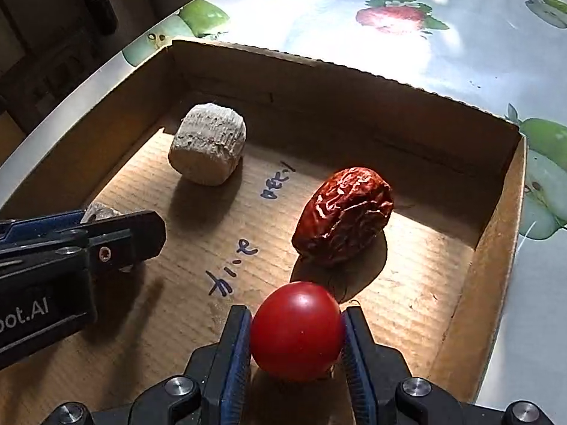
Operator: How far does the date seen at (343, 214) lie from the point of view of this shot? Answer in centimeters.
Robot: 13.3 cm.
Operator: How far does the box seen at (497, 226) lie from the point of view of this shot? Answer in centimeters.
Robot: 12.5 cm.
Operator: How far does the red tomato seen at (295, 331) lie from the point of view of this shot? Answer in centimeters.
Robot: 10.7 cm.
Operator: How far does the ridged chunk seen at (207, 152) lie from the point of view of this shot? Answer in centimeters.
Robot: 15.5 cm.
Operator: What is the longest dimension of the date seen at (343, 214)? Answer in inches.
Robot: 1.7 in.
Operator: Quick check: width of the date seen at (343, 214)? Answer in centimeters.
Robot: 2.9 cm.
